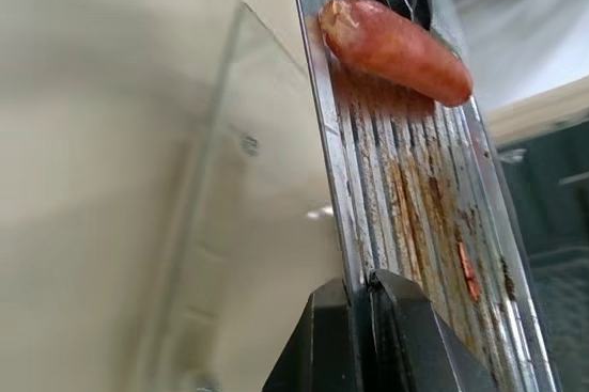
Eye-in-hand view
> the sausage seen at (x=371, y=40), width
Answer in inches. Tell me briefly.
To fit around the sausage seen at (x=371, y=40), the fingers should spread 0.7 in.
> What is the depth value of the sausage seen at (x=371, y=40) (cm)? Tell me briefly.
In camera coordinates, the sausage seen at (x=371, y=40) has a depth of 11.6 cm.
